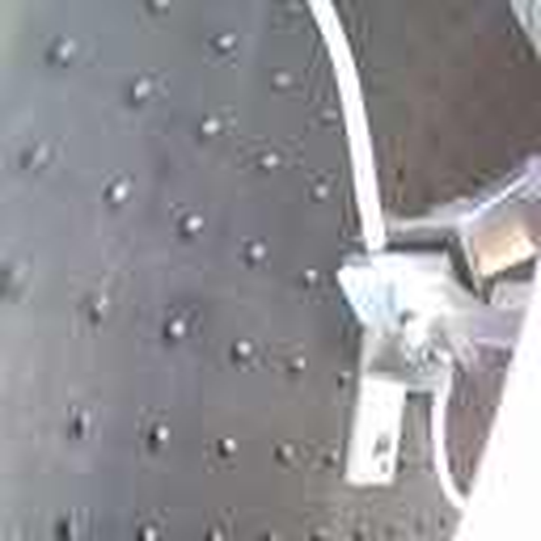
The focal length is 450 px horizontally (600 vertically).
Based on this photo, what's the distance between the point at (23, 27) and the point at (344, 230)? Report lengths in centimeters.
12.8cm.

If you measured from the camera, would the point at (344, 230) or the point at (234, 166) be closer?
The point at (234, 166).

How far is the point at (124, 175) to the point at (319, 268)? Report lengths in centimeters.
7.8cm.

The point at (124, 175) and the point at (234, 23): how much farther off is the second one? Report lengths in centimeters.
2.3cm.

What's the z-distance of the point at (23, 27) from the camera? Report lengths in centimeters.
10.8cm.

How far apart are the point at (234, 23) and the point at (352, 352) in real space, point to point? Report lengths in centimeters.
10.7cm.

